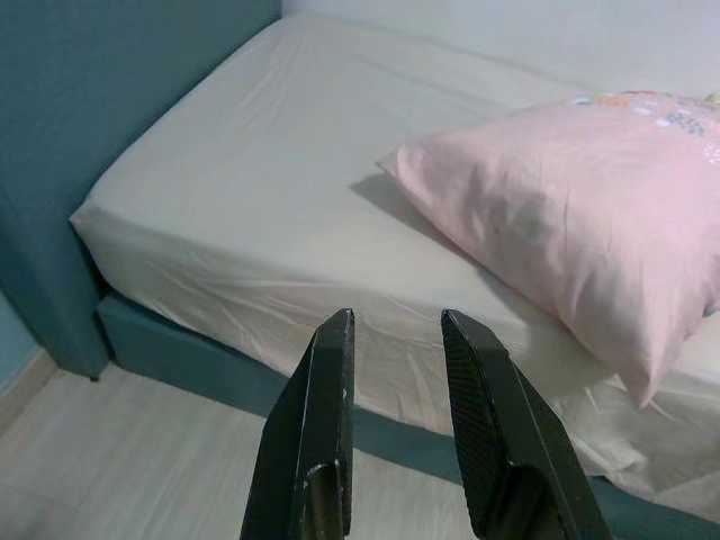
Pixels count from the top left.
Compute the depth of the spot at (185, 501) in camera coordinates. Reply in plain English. Seen from the camera, the spot at (185, 501) lies at a depth of 0.747 m.
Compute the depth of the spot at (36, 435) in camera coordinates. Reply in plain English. Seen from the camera, the spot at (36, 435) lies at a depth of 0.785 m.
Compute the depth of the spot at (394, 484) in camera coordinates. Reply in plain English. Seen from the camera, the spot at (394, 484) lies at a depth of 0.817 m.
